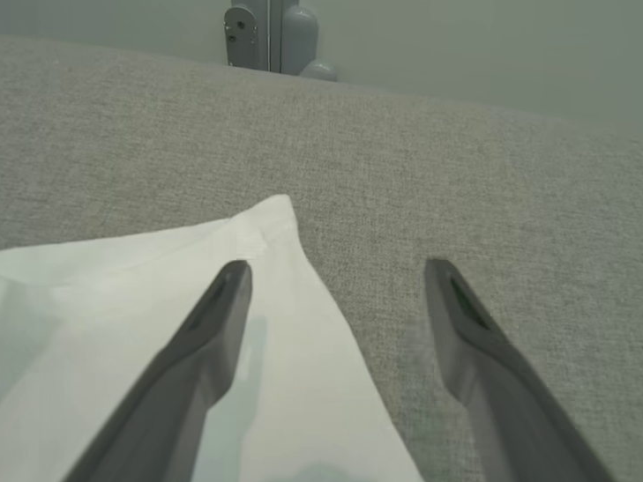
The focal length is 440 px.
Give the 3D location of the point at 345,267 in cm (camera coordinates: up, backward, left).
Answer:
(-0.9, -14.2, -0.8)

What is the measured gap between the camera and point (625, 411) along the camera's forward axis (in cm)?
12.9

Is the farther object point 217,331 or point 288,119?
point 288,119

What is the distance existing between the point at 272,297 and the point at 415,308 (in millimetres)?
45

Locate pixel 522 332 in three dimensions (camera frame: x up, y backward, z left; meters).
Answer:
(-0.029, -0.138, -0.064)

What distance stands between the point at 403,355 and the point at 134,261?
0.088 metres

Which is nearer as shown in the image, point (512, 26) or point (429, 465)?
point (429, 465)

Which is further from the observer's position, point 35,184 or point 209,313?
point 35,184

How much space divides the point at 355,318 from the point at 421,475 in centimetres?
4.5

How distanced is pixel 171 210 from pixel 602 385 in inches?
5.84

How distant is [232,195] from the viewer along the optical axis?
0.497 ft

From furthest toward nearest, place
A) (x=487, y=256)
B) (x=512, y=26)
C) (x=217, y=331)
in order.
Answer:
(x=512, y=26) > (x=487, y=256) > (x=217, y=331)

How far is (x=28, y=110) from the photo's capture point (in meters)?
0.163

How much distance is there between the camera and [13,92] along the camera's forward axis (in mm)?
168

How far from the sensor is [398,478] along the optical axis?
0.112 meters

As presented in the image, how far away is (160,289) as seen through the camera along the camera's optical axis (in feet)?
0.441

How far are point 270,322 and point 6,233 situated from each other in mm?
87

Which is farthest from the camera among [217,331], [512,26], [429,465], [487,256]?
[512,26]

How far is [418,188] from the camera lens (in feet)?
0.537

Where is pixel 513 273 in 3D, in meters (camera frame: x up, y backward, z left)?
(-0.011, -0.148, -0.066)

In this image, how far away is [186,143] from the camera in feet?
0.530

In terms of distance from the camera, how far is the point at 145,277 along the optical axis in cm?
13.5
